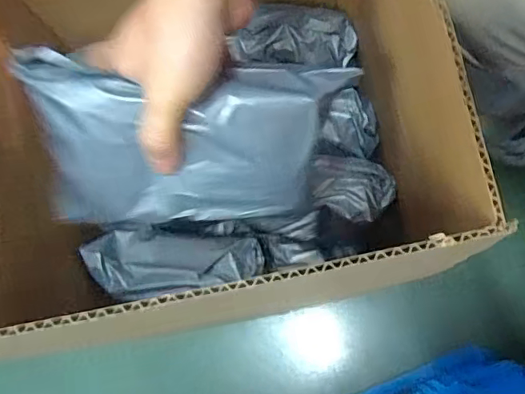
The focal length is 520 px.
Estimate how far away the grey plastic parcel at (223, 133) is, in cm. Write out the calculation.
Endpoints: (12, 52), (362, 75)
Actual span ~ 23.6 cm
Span in pixels = sqrt((362 - 12)**2 + (75 - 52)**2) = 351 px
Distance from the camera = focal length * actual span / span in pixels = 520 * 23.6 / 351 = 35.0 cm
